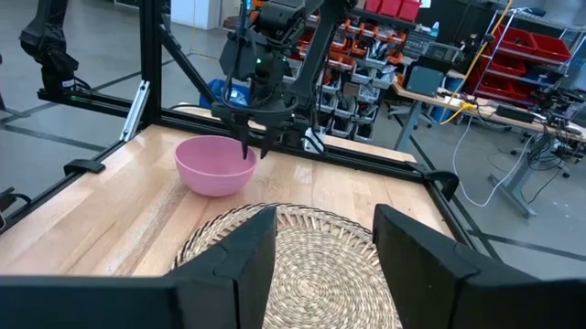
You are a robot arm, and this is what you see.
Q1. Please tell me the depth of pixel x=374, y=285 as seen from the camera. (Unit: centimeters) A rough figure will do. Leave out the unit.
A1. 44

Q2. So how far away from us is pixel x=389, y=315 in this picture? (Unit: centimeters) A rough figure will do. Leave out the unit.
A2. 40

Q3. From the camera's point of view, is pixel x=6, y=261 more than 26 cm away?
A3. yes

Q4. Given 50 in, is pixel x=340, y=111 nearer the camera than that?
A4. no

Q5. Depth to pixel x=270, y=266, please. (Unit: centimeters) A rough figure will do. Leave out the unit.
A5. 9

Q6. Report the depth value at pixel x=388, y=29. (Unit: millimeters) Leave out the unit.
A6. 2048

